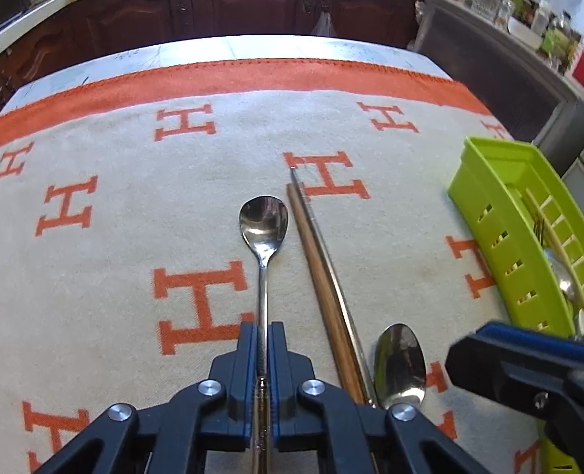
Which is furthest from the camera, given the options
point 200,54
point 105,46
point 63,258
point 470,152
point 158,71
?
point 105,46

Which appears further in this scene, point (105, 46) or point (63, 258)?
point (105, 46)

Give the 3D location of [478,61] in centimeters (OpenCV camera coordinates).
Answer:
(52.5, -48.2, 57.6)

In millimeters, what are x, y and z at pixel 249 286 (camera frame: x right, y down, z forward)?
(-21, 24, 139)

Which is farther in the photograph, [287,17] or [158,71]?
[287,17]

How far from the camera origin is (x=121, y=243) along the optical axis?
0.142m

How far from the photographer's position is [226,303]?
0.437 ft

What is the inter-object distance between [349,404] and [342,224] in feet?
0.363

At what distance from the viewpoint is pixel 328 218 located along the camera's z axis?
168mm

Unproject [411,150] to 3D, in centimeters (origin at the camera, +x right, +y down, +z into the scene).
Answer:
(9.8, -7.0, 21.7)

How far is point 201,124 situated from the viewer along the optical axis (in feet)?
0.663

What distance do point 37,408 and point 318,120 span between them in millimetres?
268

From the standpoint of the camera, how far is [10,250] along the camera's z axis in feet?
0.412

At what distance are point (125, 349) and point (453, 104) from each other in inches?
15.34

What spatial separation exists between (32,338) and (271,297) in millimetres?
134

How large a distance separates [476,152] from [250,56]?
0.259 metres

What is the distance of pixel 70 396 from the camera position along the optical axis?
0.094 meters

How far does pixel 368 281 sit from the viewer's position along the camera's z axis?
14.9cm

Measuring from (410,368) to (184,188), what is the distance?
0.514ft

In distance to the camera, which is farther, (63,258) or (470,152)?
(470,152)

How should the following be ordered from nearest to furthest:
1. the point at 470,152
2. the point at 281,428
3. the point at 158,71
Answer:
1. the point at 281,428
2. the point at 470,152
3. the point at 158,71

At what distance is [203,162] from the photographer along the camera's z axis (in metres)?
0.180

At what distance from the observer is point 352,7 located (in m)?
0.700
